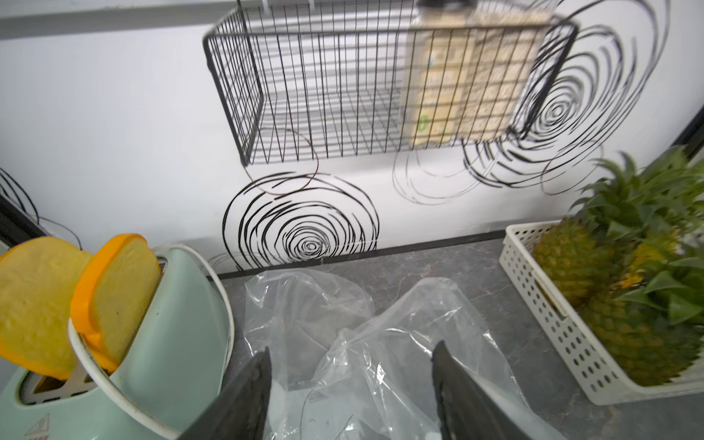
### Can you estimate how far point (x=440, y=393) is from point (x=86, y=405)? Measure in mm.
Approximately 289 mm

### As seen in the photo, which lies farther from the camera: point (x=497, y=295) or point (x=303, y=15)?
Point (x=497, y=295)

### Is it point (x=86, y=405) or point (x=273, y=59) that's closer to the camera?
Point (x=86, y=405)

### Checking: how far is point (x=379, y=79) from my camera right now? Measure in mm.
Approximately 330 mm

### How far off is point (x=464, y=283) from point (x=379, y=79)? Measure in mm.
Approximately 363 mm

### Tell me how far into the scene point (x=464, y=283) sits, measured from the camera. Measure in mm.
Approximately 462 mm

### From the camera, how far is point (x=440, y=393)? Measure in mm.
Approximately 85 mm

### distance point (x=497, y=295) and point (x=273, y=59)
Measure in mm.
Approximately 491 mm

